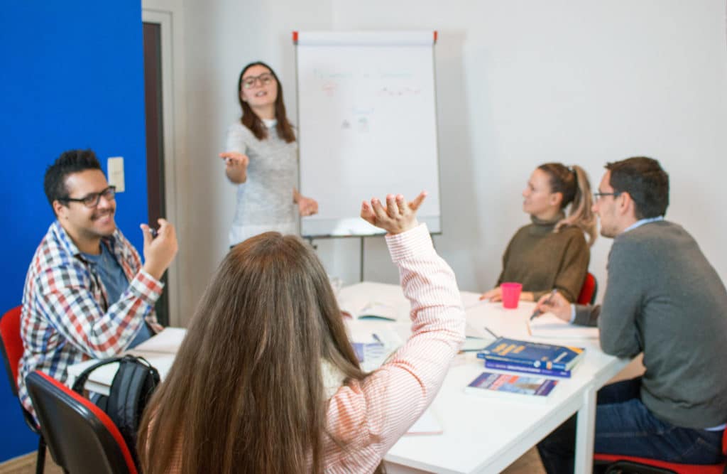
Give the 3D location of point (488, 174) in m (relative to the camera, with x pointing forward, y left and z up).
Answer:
(4.22, -0.77, 0.38)

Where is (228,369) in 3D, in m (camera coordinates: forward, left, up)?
(1.05, 0.21, -0.20)

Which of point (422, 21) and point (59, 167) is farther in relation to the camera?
point (422, 21)

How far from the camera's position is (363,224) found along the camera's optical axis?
4066mm

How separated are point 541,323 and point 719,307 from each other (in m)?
0.62

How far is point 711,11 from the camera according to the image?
3.35 m

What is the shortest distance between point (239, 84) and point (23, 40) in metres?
1.15

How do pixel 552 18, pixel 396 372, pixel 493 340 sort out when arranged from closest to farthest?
pixel 396 372
pixel 493 340
pixel 552 18

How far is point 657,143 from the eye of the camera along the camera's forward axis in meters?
3.56

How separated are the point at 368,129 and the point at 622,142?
1.43m

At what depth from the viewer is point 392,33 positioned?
13.3 ft

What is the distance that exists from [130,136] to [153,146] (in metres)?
1.26

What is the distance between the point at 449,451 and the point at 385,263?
3195 mm

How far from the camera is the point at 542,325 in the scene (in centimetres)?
248

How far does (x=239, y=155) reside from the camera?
305 cm

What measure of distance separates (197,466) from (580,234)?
97.5 inches

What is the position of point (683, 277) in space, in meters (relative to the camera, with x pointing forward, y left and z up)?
(2.06, -0.96, -0.12)

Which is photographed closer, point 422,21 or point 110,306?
point 110,306

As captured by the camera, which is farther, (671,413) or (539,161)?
(539,161)

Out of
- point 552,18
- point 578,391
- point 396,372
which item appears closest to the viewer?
point 396,372

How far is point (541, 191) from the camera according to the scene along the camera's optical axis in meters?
3.24

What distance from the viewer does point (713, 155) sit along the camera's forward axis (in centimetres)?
340

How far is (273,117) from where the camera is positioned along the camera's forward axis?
12.2 feet
